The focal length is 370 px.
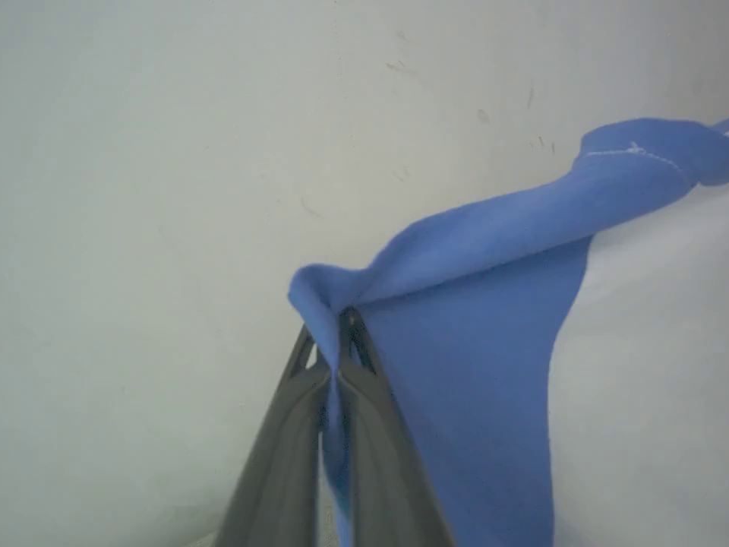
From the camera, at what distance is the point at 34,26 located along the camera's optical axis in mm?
275

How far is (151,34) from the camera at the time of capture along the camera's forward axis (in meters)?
0.303

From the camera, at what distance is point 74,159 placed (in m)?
0.305

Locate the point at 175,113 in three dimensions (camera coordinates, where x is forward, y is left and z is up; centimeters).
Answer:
(32.1, 16.9, 14.3)

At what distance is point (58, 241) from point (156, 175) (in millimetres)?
106

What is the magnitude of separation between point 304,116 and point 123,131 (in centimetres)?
16.1

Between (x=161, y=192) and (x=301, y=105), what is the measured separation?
15.5 centimetres

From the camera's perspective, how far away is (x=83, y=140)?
304mm

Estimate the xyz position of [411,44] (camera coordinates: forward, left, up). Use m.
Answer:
(0.361, -0.045, 0.224)

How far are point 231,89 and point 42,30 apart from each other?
0.510 ft

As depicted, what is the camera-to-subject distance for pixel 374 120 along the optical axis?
0.378 meters

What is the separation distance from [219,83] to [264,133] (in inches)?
2.27

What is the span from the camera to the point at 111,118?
307 millimetres

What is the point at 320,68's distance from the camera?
1.135ft

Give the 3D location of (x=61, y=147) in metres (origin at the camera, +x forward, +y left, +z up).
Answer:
(0.299, 0.260, 0.108)

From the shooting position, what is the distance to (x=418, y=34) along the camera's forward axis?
36.0cm

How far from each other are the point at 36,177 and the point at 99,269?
9.4 cm

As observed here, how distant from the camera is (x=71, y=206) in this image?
31.4 centimetres
